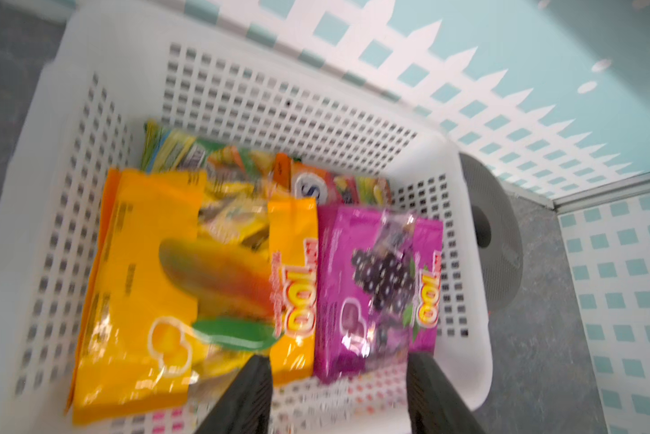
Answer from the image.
<question>Would the part of the white perforated basket located at (140, 63) survive a crop that discards the right half of the image?</question>
<answer>yes</answer>
<question>If the left half of the photo were blacked out, could you still see the part of the white perforated basket located at (140, 63)?</question>
<answer>no</answer>
